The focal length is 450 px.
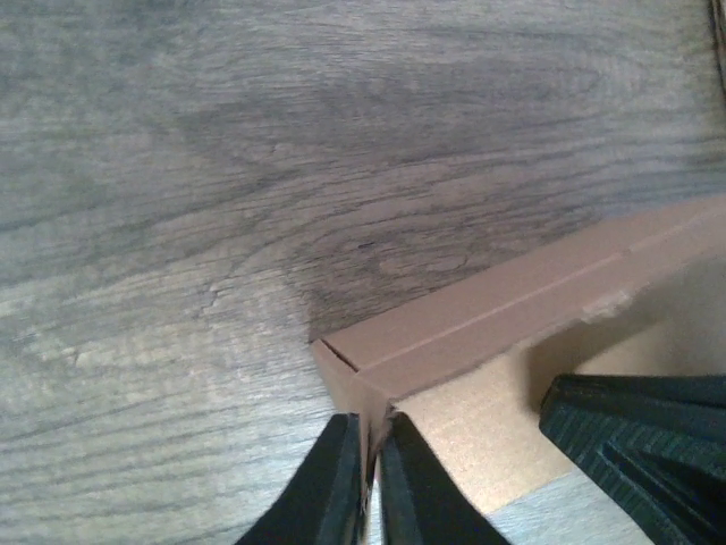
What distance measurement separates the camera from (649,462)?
0.375 ft

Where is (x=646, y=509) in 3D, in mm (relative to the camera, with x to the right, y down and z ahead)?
(72, 60, 114)

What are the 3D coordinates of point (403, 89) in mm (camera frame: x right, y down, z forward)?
(18, -95, 225)

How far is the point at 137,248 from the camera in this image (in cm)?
19.4

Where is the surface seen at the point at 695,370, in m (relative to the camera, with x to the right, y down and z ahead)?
(0.111, 0.032, 0.148)

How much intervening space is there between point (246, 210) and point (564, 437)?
0.516 feet

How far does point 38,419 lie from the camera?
18.3cm

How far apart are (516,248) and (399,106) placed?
96mm

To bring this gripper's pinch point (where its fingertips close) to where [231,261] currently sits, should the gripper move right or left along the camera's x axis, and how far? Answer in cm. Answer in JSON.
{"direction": "left", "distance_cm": 6.3}

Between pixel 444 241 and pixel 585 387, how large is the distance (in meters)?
0.120

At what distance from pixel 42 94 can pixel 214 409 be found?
0.506 feet

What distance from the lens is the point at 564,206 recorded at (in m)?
0.245

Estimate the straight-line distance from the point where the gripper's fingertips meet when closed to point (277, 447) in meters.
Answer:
0.126

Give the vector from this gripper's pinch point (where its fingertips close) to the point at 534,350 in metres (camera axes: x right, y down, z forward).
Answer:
(0.048, -0.013, 0.035)

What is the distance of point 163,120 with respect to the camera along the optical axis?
0.651 ft

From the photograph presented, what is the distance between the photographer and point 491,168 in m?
0.236

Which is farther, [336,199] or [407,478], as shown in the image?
[336,199]

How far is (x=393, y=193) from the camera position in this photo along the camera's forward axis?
0.730ft

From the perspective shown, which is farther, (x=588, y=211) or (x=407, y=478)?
(x=588, y=211)

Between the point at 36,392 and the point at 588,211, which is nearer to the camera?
the point at 36,392

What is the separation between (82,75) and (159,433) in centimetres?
15.9

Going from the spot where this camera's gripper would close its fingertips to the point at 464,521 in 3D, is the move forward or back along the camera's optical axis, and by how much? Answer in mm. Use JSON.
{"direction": "back", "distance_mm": 42}

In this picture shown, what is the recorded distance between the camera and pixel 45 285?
0.608 ft

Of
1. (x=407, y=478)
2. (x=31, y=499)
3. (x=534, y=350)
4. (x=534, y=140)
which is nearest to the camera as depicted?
(x=407, y=478)

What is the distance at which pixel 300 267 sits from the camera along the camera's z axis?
21.1cm

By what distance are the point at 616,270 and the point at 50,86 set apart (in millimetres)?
239

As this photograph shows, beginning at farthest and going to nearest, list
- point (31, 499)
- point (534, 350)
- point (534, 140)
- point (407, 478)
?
point (534, 140) → point (31, 499) → point (534, 350) → point (407, 478)
